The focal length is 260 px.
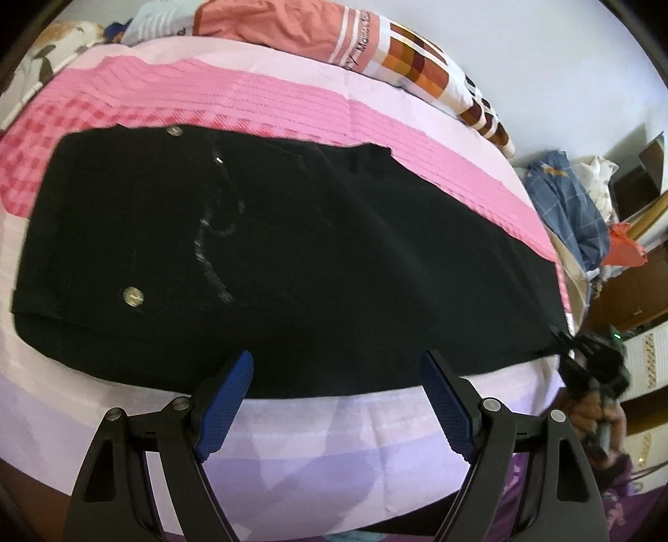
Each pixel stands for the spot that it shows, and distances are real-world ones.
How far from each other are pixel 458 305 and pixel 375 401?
0.125 meters

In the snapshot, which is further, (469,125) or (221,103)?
(469,125)

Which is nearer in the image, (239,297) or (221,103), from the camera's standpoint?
(239,297)

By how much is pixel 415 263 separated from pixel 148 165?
0.710 ft

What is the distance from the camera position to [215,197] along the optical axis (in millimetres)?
140

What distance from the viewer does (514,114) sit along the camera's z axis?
0.574 meters

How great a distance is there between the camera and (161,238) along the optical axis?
0.393 feet

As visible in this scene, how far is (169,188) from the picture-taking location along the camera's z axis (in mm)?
123

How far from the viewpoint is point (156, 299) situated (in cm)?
11.4

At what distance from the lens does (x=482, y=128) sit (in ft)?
1.708

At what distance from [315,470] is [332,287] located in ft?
0.385

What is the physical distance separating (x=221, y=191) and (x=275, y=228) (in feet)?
0.142

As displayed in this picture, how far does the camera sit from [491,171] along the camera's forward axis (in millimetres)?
456

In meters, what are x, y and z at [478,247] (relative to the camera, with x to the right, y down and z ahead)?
(0.177, -0.042, 0.281)

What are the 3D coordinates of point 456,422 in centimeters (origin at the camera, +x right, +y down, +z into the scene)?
(4.1, 4.8, 7.0)

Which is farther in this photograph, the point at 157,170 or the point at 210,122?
the point at 210,122

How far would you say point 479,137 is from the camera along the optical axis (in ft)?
1.725
